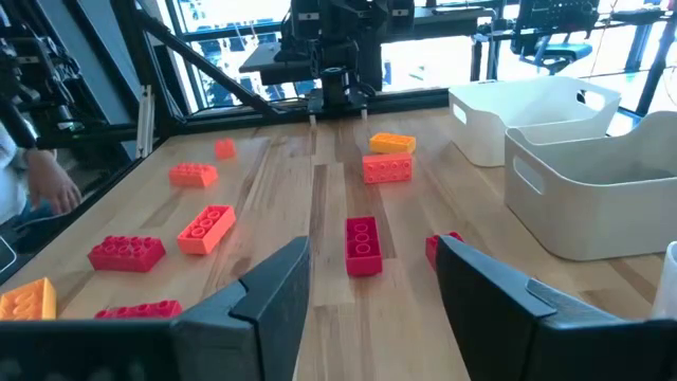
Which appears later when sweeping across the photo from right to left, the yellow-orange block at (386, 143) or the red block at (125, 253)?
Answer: the red block
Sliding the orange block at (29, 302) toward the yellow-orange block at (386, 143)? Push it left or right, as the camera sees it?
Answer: right
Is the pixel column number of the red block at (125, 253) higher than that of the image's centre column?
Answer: no
